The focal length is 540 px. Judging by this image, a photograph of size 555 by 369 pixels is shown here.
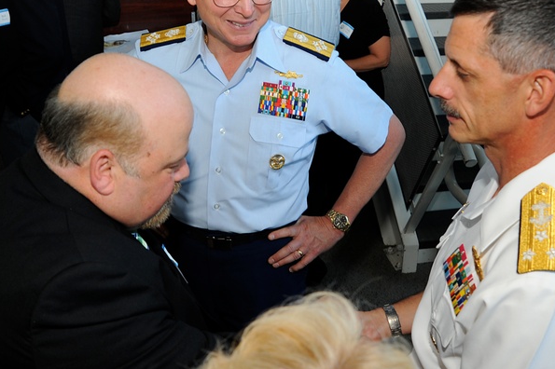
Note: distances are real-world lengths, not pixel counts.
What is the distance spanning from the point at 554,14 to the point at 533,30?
45 mm

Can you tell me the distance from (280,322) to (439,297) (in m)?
0.63

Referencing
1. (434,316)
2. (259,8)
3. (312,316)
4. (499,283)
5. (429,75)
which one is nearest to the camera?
(312,316)

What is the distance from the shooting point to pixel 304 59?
1.73 m

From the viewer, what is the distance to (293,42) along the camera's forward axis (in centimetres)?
174

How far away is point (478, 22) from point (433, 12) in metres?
3.24

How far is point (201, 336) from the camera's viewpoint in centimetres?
105

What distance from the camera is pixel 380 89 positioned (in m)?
3.44

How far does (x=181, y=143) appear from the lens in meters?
1.11

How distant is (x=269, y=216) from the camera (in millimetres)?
1833

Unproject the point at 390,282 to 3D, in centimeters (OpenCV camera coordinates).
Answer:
(64, 56, 314)

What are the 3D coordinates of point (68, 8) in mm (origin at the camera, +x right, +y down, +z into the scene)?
(-1397, -1176, 3525)

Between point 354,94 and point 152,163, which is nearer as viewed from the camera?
point 152,163

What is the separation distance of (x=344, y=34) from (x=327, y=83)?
1.61m

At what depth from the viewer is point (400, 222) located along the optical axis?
10.7 ft

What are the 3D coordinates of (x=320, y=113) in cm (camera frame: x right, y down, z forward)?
(14, -23, 176)

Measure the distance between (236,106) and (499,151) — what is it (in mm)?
840

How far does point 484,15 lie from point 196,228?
1.15 metres

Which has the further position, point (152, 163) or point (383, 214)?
point (383, 214)

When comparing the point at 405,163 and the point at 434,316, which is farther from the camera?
the point at 405,163

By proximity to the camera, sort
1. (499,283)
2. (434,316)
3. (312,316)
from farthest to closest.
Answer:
(434,316)
(499,283)
(312,316)

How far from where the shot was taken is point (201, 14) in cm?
172

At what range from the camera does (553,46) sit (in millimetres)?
1002
